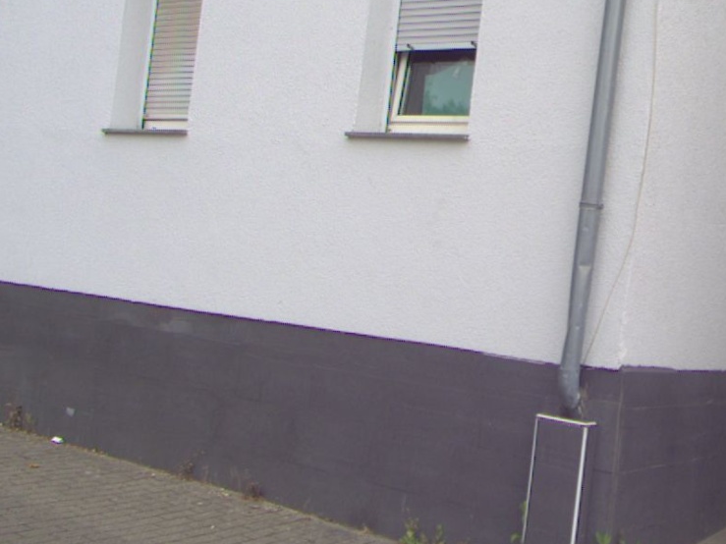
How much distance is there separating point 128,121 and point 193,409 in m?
2.12

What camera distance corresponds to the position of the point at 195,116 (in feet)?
21.6

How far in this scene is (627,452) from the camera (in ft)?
14.6

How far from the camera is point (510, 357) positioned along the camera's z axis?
15.9ft

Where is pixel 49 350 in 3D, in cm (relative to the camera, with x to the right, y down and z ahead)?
(-210, 53, 734)

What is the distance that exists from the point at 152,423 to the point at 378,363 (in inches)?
73.5

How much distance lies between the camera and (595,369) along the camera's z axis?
451 cm

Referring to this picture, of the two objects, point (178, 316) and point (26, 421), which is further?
point (26, 421)

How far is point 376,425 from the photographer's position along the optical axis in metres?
5.35

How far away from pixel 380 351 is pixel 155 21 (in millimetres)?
3170

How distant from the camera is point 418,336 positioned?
17.2 ft

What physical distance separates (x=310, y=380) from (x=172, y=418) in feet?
3.89

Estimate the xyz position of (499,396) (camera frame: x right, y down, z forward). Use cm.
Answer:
(68, 60, 484)

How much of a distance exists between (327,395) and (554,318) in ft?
5.01

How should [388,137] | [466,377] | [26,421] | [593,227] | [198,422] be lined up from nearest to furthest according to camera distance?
1. [593,227]
2. [466,377]
3. [388,137]
4. [198,422]
5. [26,421]

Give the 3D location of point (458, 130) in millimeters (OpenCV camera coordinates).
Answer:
(540, -762, 5466)

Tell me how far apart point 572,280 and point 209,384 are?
259 cm

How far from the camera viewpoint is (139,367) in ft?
22.0

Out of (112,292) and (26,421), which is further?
(26,421)

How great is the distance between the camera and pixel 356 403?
5476 millimetres

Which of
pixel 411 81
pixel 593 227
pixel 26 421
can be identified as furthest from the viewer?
pixel 26 421

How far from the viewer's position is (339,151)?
18.8ft

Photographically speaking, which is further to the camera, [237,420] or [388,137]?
[237,420]
